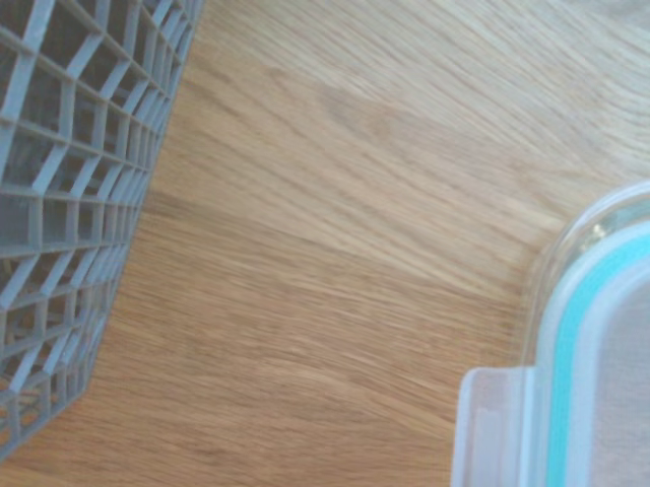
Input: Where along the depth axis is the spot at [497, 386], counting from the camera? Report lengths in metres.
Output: Its depth is about 0.208 m.
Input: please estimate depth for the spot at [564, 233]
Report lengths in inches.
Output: Depth: 8.2 in.
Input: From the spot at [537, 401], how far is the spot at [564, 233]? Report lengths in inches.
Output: Around 2.3 in.
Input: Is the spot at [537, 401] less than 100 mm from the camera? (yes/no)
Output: No
